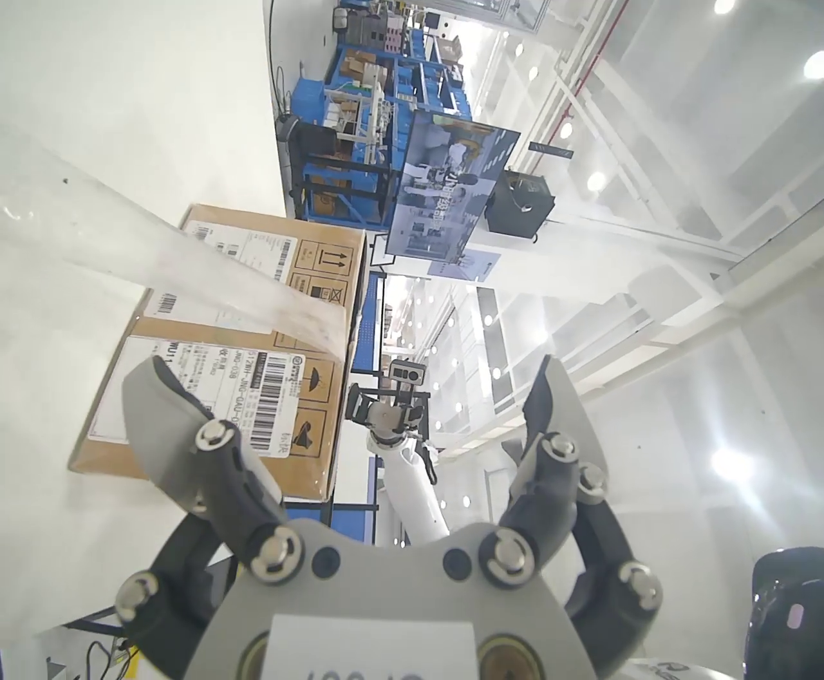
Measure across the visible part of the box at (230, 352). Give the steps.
Physical span ≈ 16.3 cm
Opposite edges: (124, 335), (347, 372)
Apparent span = √((347 − 124)² + (372 − 335)²) = 226 px
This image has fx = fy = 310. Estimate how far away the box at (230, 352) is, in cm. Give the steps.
Distance from the camera = focal length × physical span / apparent span = 310 × 16.3 / 226 = 22.4 cm
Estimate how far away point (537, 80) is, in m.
4.676
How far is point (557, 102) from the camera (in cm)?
442.4
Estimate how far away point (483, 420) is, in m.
5.569
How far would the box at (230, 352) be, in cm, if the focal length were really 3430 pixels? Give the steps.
Distance from the camera = focal length × physical span / apparent span = 3430 × 16.3 / 226 = 247.4 cm
